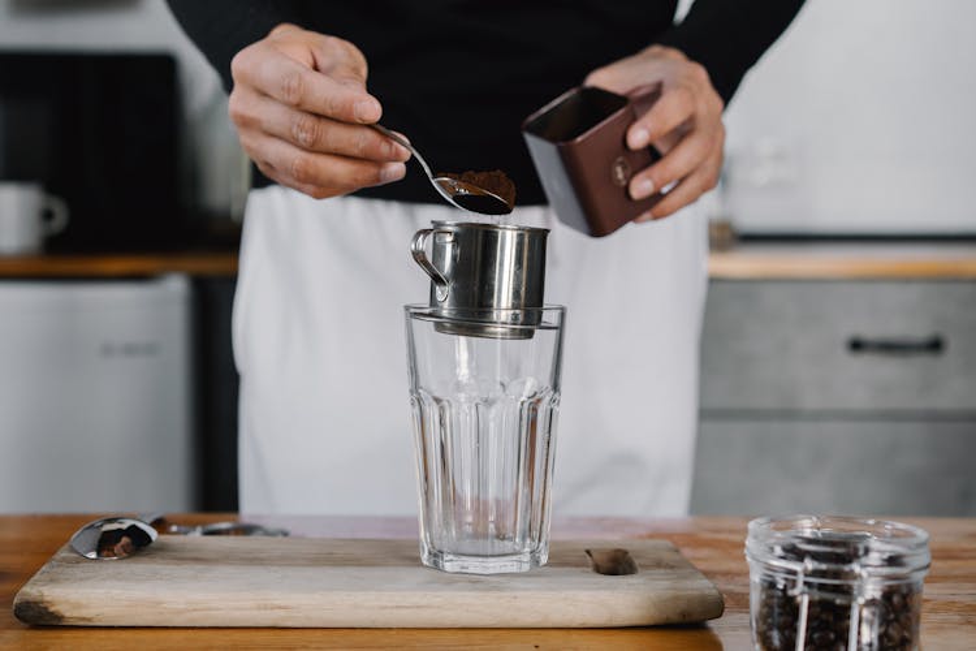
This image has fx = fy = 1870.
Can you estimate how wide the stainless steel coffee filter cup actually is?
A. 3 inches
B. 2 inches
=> A
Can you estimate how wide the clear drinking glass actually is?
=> 3 inches.
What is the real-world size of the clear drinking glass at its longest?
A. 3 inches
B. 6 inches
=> B
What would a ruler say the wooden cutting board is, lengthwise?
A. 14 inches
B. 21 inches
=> A
